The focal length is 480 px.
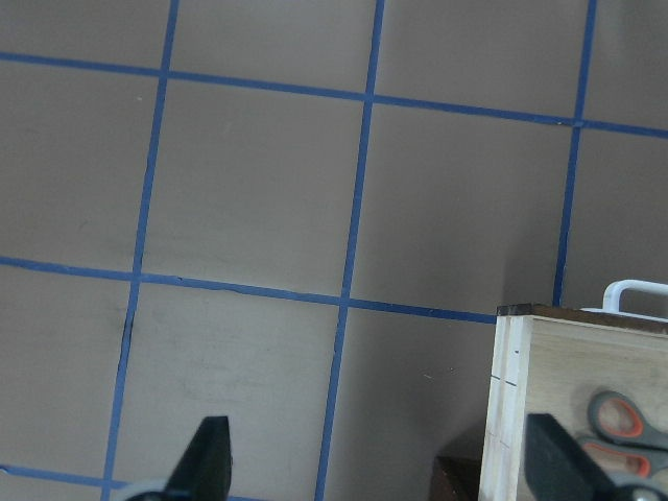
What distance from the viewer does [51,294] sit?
0.56 m

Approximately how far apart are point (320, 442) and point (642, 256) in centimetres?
42.8

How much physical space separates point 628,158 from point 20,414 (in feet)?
2.50

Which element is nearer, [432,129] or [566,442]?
[566,442]

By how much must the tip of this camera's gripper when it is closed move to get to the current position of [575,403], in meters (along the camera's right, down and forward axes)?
(0.202, 0.081, 0.275)

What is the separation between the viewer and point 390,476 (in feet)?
1.80

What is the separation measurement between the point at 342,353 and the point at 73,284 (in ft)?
1.05

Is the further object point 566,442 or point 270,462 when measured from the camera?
point 270,462

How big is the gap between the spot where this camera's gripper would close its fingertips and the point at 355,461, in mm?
430

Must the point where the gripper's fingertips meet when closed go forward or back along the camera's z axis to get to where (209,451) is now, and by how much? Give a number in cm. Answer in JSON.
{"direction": "back", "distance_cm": 3.8}

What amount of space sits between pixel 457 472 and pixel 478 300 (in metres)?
0.19

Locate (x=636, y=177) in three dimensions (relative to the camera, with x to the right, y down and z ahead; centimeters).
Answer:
(34.6, -8.3, 56.0)

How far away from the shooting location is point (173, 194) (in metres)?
0.56

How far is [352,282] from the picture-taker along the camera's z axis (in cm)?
55.6

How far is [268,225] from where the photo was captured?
55.9 cm

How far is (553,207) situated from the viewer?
1.833ft

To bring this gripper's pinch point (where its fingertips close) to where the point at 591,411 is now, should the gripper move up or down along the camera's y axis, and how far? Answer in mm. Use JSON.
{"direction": "down", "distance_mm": 87}

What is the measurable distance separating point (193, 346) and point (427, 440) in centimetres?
28.9

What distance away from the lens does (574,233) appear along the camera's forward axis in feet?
1.83

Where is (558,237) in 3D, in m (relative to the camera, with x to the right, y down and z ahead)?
(0.255, -0.014, 0.558)

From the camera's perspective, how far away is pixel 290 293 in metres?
0.56

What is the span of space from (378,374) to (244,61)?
0.40 meters

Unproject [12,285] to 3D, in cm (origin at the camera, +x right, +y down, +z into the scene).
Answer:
(-37.8, 4.2, 55.7)

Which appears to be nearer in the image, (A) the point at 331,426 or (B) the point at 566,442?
(B) the point at 566,442

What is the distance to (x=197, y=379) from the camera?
553mm
